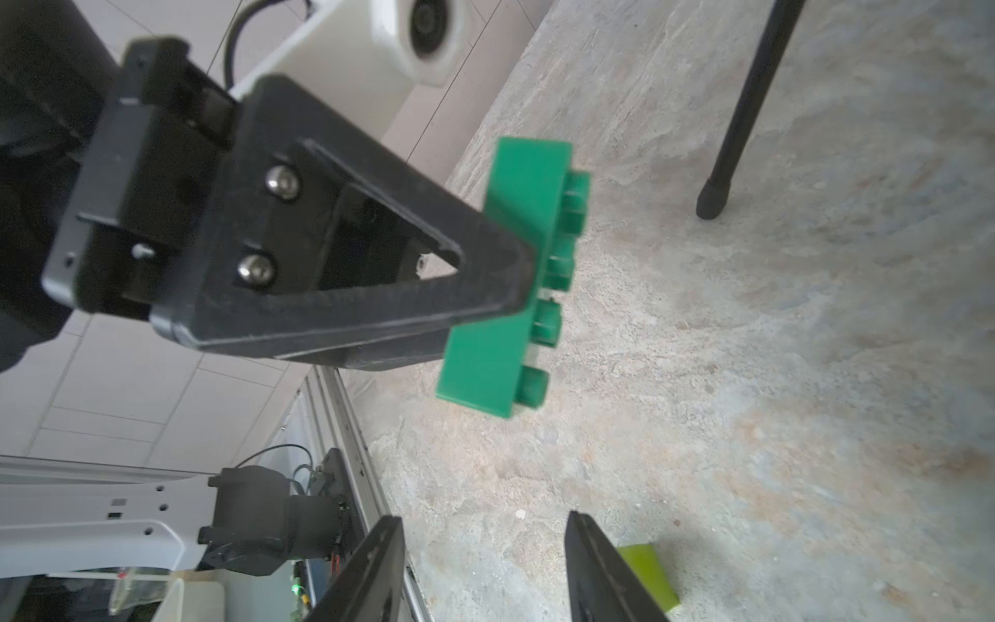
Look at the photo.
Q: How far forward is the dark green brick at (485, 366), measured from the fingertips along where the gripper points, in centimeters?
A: Close to 0.6 centimeters.
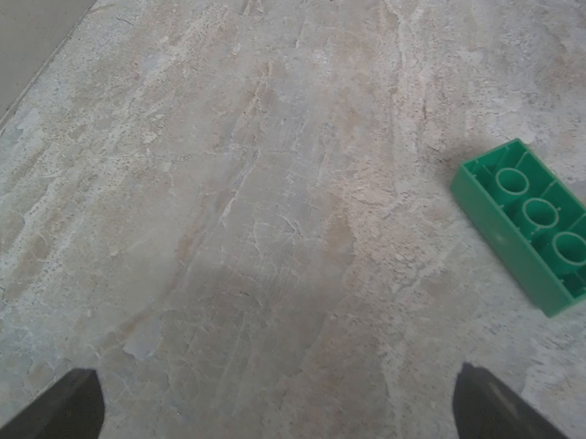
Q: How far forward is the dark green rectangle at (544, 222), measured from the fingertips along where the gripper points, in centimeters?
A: Close to 6.3 centimeters.
